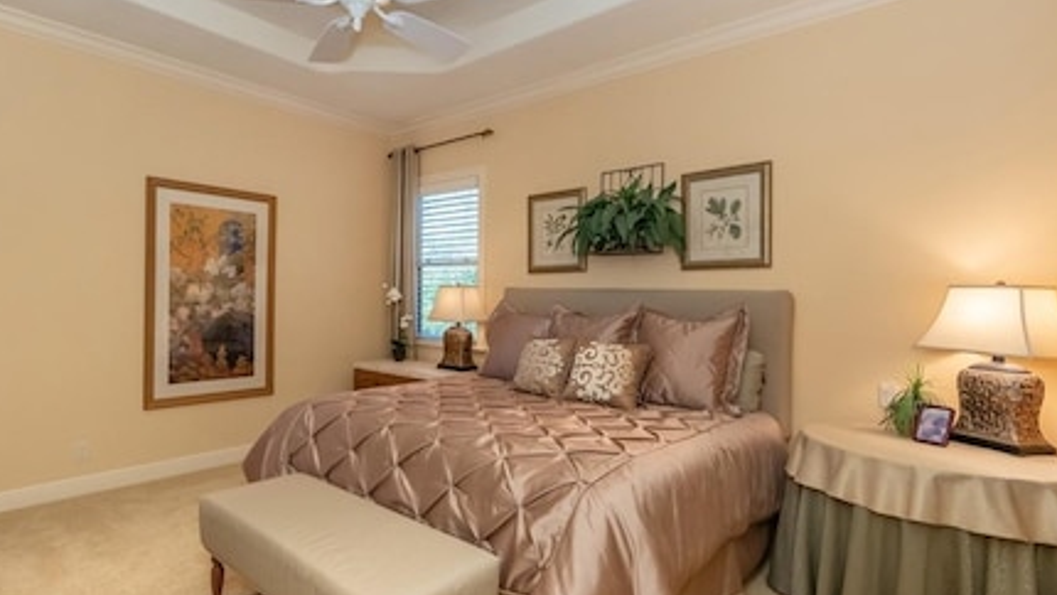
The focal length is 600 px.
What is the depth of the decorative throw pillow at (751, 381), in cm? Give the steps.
Edges: (757, 350), (748, 413)
Real size ≈ 32.9 cm
Apparent size = √((757 - 748)² + (413 - 350)²) = 64 px
Distance from the camera = focal length · real size / apparent size = 600 · 32.9 / 64 = 308.4 cm
